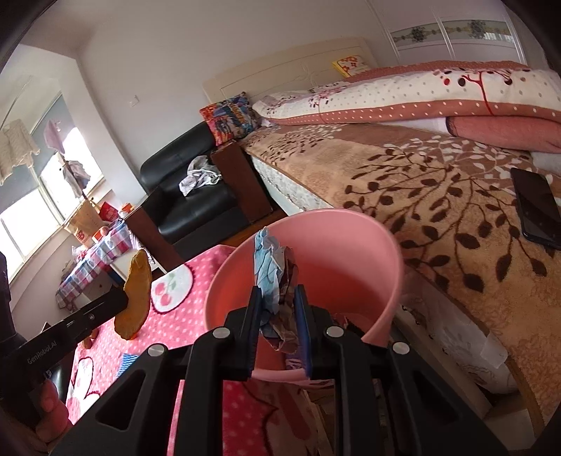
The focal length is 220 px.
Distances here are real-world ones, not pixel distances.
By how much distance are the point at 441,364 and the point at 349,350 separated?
1.123ft

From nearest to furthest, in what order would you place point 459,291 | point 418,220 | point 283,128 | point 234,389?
point 459,291 → point 234,389 → point 418,220 → point 283,128

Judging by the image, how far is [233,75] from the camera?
143.2cm

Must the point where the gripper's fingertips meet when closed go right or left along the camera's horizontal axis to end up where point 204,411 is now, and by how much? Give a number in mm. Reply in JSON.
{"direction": "left", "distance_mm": 21}

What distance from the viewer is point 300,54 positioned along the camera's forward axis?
1459mm

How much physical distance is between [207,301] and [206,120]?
5.417 ft

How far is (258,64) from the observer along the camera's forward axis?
143.4 cm

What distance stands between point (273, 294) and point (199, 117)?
1.973 meters

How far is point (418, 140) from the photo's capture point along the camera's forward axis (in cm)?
33.8

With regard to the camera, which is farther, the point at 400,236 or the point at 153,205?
the point at 153,205

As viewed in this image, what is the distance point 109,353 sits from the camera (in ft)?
0.949

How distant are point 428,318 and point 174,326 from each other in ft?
1.268

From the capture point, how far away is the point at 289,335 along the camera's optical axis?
4.33 inches

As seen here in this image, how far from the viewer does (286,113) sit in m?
1.011

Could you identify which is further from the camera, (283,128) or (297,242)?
(283,128)

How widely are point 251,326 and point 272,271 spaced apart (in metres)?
0.046

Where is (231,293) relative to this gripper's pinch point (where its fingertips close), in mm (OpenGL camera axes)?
(-65, -38, -153)

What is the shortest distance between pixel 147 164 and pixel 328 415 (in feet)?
6.669

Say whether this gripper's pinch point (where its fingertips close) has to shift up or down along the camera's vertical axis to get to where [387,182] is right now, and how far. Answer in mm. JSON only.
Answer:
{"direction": "up", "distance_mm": 125}

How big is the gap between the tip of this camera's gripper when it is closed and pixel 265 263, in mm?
23

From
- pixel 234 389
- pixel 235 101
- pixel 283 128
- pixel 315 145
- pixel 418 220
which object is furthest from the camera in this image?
pixel 235 101

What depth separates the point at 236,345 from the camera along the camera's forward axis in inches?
2.94

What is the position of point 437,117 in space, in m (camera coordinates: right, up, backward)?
(0.322, 0.244, -0.296)

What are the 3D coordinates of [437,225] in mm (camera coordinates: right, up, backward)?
(186, 15, -203)

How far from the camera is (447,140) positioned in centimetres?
28.9

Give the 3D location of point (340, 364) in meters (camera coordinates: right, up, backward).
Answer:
(0.021, -0.044, -0.063)

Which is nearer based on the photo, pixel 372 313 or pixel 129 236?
pixel 372 313
